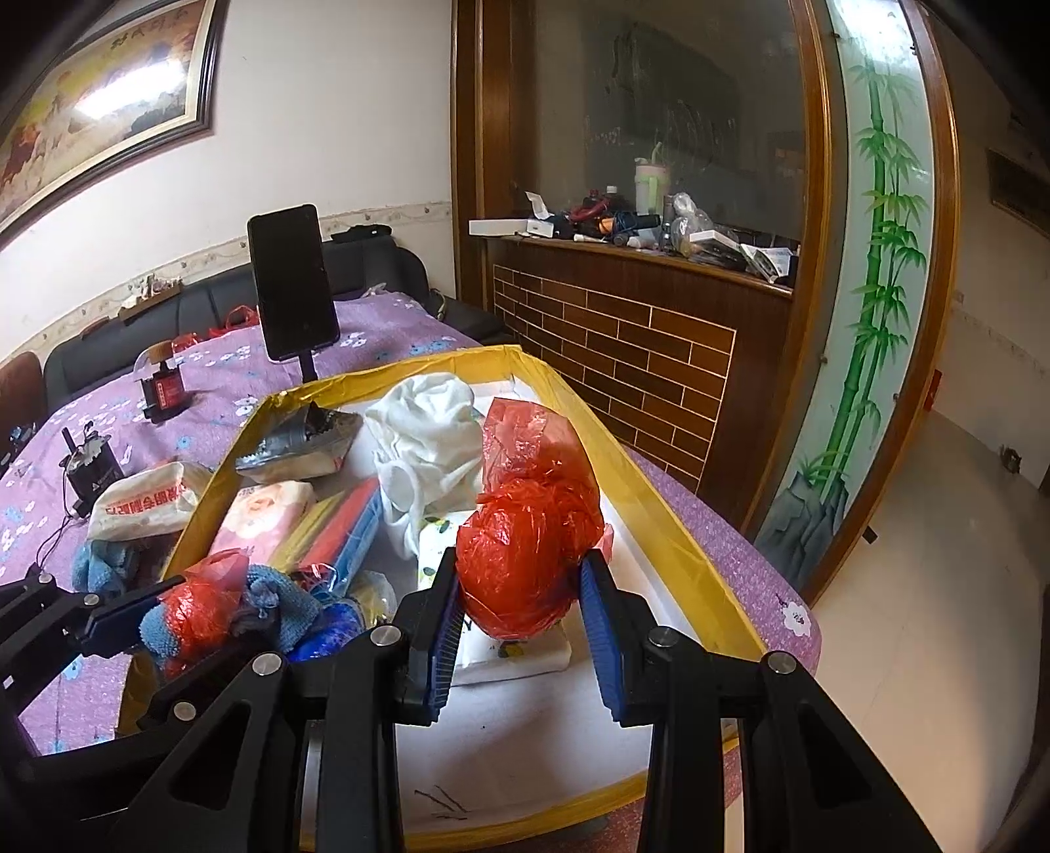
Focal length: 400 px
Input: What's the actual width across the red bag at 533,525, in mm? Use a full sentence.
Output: The red bag at 533,525 measures 36mm across.
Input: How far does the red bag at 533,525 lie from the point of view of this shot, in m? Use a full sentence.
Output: From the viewpoint of this photo, the red bag at 533,525 is 0.103m away.
